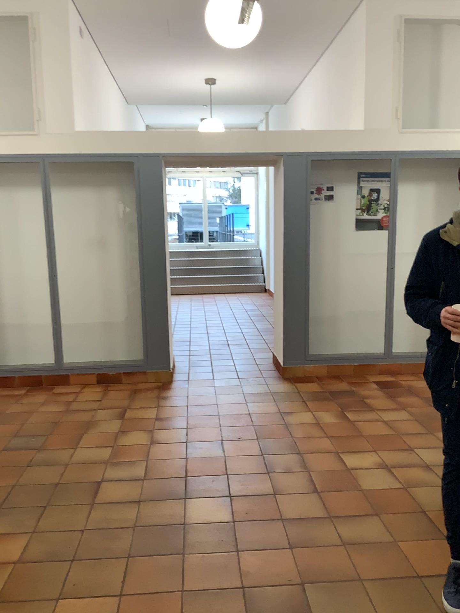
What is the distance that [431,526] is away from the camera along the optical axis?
2.52 m

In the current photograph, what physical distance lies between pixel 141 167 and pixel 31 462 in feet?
9.08

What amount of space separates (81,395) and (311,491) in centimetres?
248

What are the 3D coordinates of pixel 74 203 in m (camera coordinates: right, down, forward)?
(-1.48, -0.92, 4.86)

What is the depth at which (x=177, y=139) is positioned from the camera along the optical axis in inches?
187

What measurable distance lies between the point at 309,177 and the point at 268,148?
0.48m

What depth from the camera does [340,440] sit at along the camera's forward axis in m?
3.55

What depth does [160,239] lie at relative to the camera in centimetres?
487

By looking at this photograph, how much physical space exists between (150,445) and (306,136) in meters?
3.19

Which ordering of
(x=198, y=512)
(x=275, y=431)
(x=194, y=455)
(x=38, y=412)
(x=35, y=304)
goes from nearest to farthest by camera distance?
(x=198, y=512)
(x=194, y=455)
(x=275, y=431)
(x=38, y=412)
(x=35, y=304)

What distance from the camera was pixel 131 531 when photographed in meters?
2.52

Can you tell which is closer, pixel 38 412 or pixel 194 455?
pixel 194 455

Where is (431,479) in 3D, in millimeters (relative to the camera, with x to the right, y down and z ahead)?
(1188, 1053, 2992)

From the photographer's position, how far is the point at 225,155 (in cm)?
491

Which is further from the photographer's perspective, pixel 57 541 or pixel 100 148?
pixel 100 148

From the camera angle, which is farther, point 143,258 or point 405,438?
point 143,258

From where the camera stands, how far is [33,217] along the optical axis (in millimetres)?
4793

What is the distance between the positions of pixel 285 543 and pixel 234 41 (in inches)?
118

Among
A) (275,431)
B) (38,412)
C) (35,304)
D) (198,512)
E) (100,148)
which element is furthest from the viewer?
(35,304)

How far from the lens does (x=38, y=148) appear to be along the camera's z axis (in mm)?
4570

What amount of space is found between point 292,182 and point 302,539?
3.41 m

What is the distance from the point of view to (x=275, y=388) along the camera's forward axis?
15.5ft

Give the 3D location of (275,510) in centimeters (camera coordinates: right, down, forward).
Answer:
(25, 112, 270)
